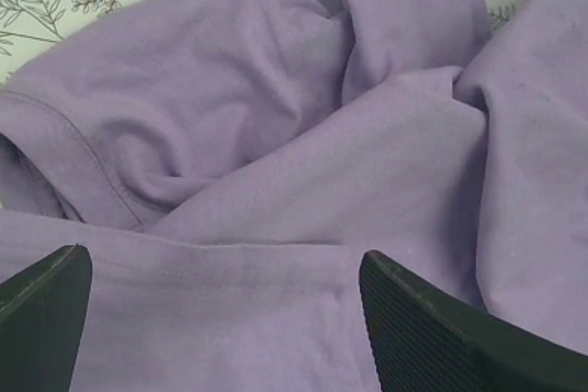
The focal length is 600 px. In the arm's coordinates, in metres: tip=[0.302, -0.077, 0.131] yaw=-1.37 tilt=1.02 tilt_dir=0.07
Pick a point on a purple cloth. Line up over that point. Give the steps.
Purple cloth: at (248, 132)
Where the gripper would land: (174, 264)
Offset right in the image ≈ 0.035 m
Offset up in the image ≈ 0.060 m
Image right, in the arm's axes = (cos(yaw), sin(yaw)) = (cos(-1.37), sin(-1.37)) = (0.199, -0.980)
Image up, in the arm's axes = (-sin(yaw), cos(yaw)) = (0.980, 0.199)
Move = offset right * image right + offset up * image up = 0.035 * (0.199, -0.980) + 0.060 * (0.980, 0.199) = (0.066, -0.022) m
New position = tip + move = (0.302, -0.077) + (0.066, -0.022) = (0.368, -0.099) m
Distance to move = sqrt(0.066^2 + (-0.022)^2) = 0.070 m
Lined up before moving (within 0.02 m)? 0.070 >= 0.02, so no
